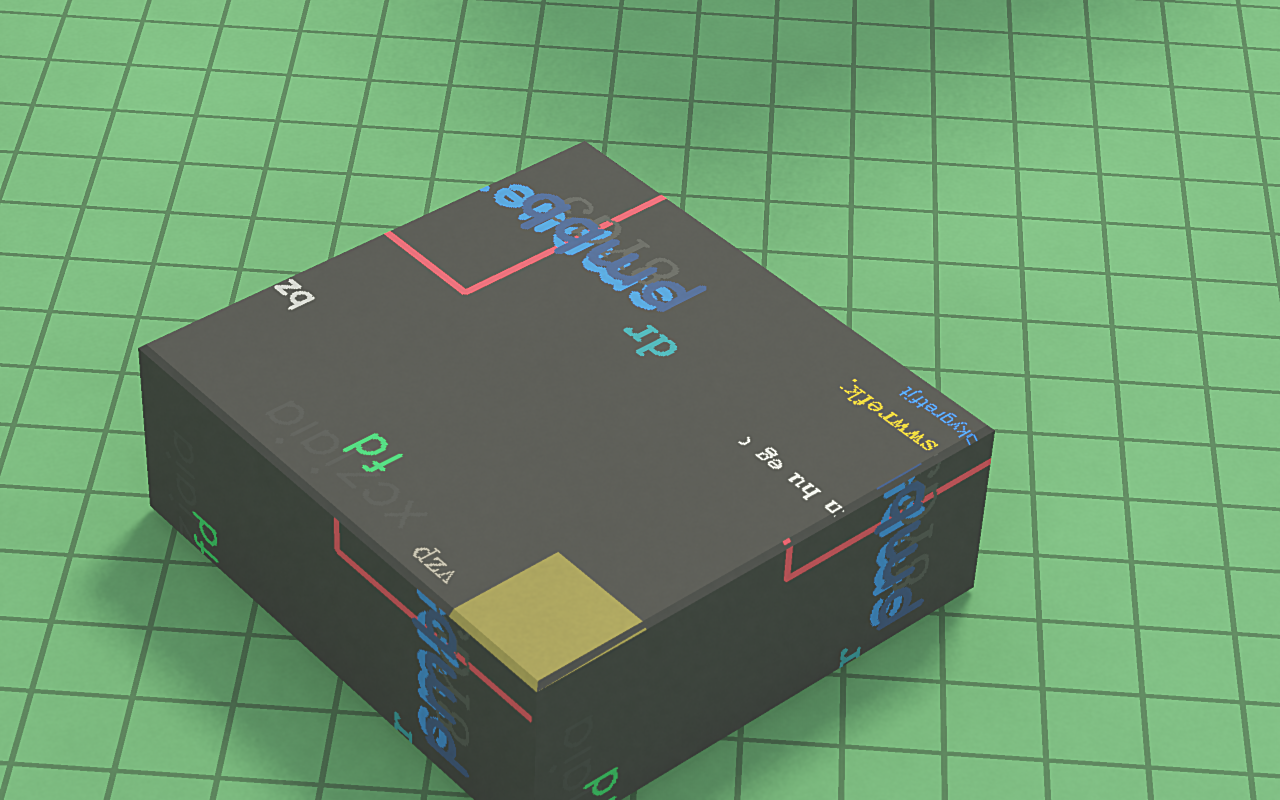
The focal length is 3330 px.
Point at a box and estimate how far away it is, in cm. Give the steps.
Pixel: (563, 479)
Edge pixels: (287, 629), (820, 308)
Size in pixels = √((820 − 287)² + (629 − 308)²) = 622 px
True size ≈ 8.5 cm
Depth = focal length × true size ÷ size in pixels = 3330 × 8.5 ÷ 622 = 45.5 cm
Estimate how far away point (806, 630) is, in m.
0.433
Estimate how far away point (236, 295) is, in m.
0.503
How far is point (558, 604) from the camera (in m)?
0.409
